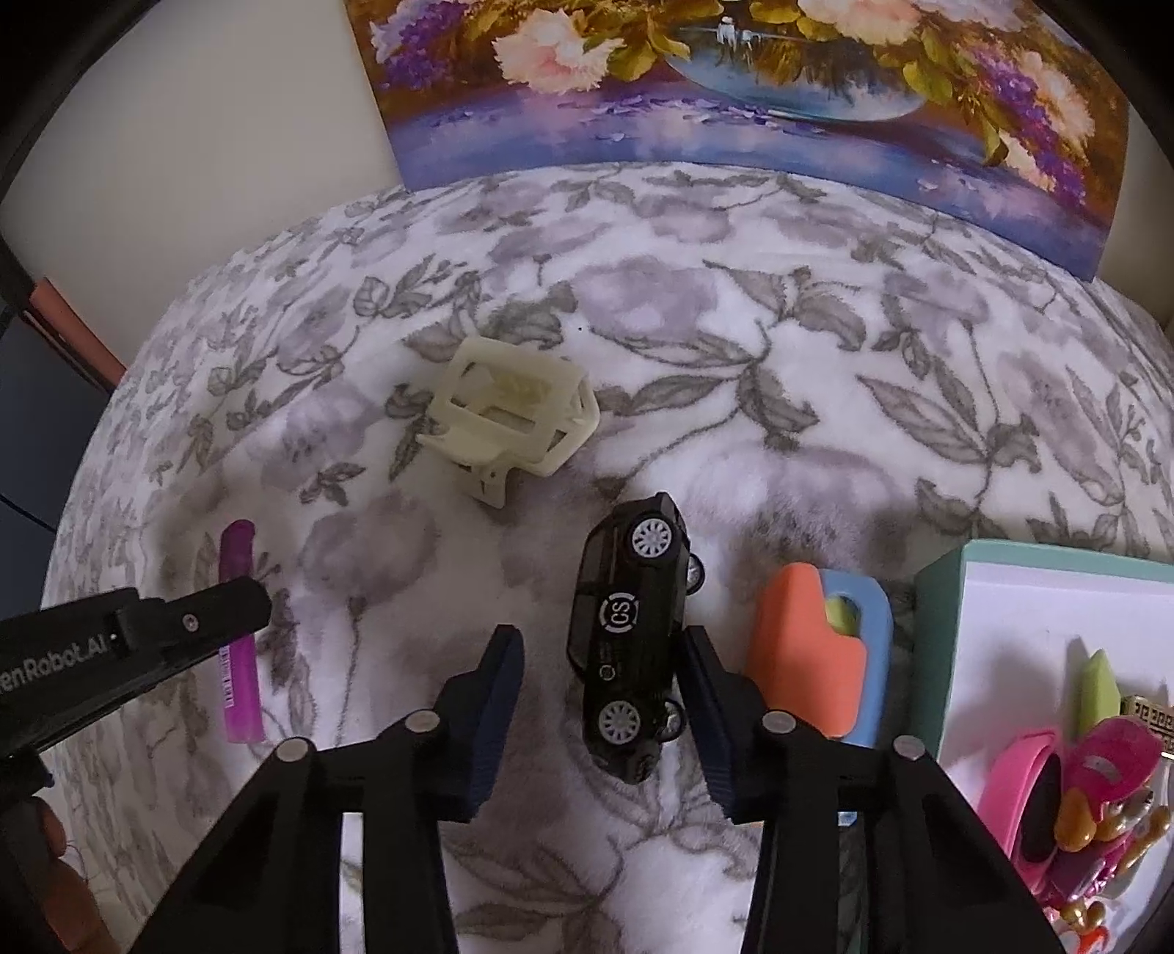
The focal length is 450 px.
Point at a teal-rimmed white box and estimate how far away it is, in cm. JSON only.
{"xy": [947, 580], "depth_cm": 9.3}
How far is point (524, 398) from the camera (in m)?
0.141
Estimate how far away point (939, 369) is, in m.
0.144
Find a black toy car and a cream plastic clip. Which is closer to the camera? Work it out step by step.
Black toy car: at (635, 632), depth ~ 10.0 cm
Cream plastic clip: at (511, 415), depth ~ 14.1 cm
Compare the depths: 10.0 < 14.1
Answer: black toy car
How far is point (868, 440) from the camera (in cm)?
13.8
